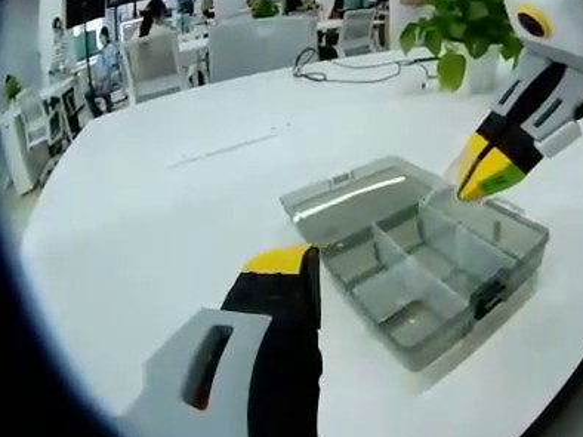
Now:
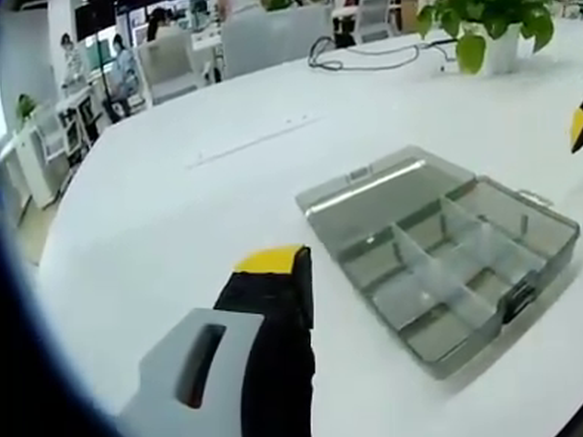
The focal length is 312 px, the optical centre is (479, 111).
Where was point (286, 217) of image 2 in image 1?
[270, 218]
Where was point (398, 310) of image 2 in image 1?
[380, 304]
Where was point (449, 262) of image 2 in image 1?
[425, 263]
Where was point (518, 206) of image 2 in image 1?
[491, 213]
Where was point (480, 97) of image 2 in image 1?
[458, 113]
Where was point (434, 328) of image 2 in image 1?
[412, 322]
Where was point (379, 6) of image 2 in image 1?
[363, 21]
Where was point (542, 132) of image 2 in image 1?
hidden
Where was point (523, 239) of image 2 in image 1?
[495, 242]
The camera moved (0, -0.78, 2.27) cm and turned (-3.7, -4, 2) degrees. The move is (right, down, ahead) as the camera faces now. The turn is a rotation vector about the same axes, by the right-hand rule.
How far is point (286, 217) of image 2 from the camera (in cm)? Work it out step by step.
Same point in image 1: (270, 218)
Lens distortion: too large to triangulate
Estimated depth ≈ 28.8 cm
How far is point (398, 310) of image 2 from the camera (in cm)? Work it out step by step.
Same point in image 1: (380, 304)
Lens distortion: too large to triangulate
Estimated depth ≈ 20.2 cm
